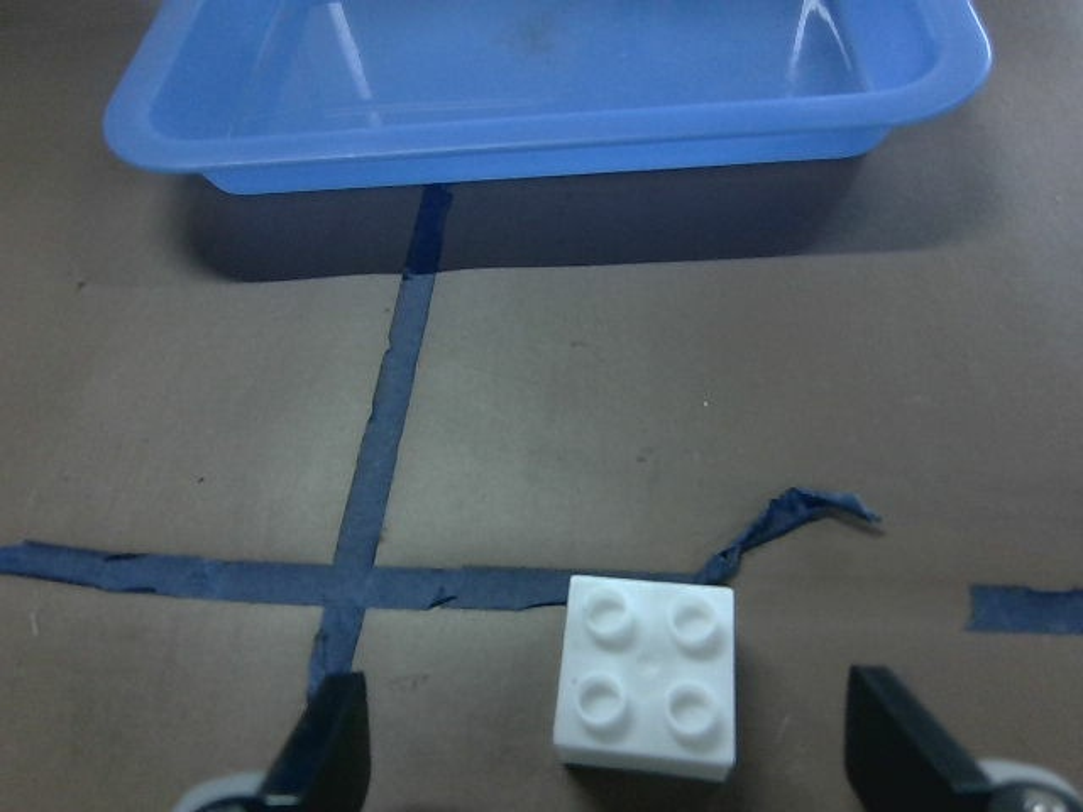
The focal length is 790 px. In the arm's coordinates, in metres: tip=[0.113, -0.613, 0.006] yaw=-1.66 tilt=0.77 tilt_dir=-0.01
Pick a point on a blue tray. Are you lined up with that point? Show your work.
Blue tray: at (508, 83)
Where the gripper would land if lowered straight down: (602, 689)
Error right in the picture ≈ -0.021 m
Error up in the picture ≈ 0.212 m
Picture right, in the arm's axes = (cos(yaw), sin(yaw)) = (cos(-1.66), sin(-1.66)) = (-0.089, -0.996)
Picture up, in the arm's axes = (-sin(yaw), cos(yaw)) = (0.996, -0.089)
Move = error right · picture right + error up · picture up = -0.021 · (-0.089, -0.996) + 0.212 · (0.996, -0.089) = (0.213, 0.002) m
Goal = tip + move = (0.113, -0.613) + (0.213, 0.002) = (0.326, -0.611) m
Length of the move = √(0.213² + 0.002²) = 0.213 m
Lined up (within 0.02 m)? 0.213 ≥ 0.02, so no
